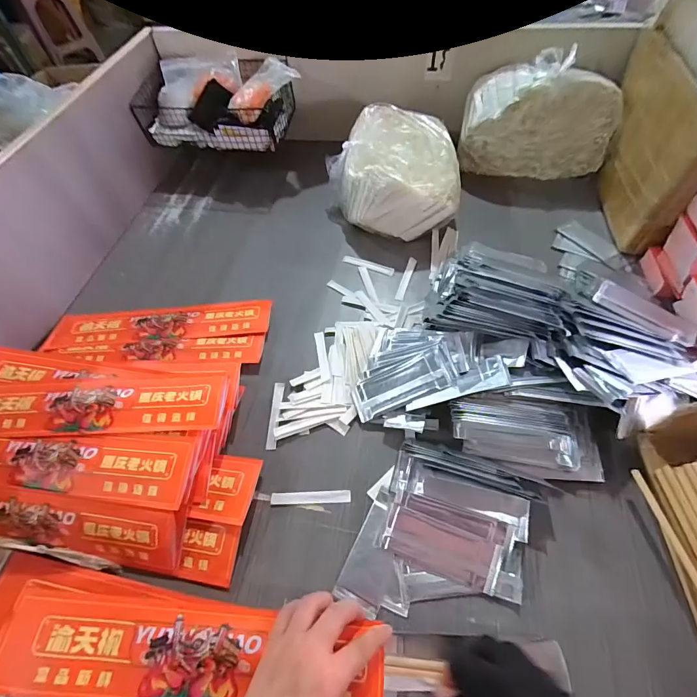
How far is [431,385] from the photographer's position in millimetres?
462

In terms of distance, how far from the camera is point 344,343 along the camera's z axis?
0.541m

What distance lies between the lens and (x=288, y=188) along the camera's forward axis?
76.5cm

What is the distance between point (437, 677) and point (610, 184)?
757mm

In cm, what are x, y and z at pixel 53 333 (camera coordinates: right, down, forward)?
(-46.2, -2.3, 59.3)

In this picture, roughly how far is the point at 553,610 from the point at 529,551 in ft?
0.170

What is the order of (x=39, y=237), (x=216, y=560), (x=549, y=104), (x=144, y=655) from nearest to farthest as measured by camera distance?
1. (x=144, y=655)
2. (x=216, y=560)
3. (x=39, y=237)
4. (x=549, y=104)

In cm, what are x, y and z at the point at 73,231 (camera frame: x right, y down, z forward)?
(-44.7, -18.9, 61.7)

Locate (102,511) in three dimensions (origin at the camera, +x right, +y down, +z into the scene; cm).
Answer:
(-26.3, 17.4, 40.3)

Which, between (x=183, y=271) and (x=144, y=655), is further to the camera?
(x=183, y=271)

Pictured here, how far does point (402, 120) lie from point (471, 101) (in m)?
0.129

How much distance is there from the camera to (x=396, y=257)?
64.3 cm

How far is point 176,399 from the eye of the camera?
0.438 metres

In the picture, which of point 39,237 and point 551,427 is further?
point 39,237

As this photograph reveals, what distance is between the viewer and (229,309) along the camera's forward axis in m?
0.594

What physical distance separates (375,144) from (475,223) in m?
0.225

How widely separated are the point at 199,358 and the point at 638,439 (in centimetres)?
56.0

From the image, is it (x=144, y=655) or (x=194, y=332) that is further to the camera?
(x=194, y=332)

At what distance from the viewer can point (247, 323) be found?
573 millimetres

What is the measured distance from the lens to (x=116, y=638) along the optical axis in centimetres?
33.4

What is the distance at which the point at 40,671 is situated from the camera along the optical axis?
315mm

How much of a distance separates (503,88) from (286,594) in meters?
0.820

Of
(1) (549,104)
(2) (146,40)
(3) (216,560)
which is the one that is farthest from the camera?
(2) (146,40)
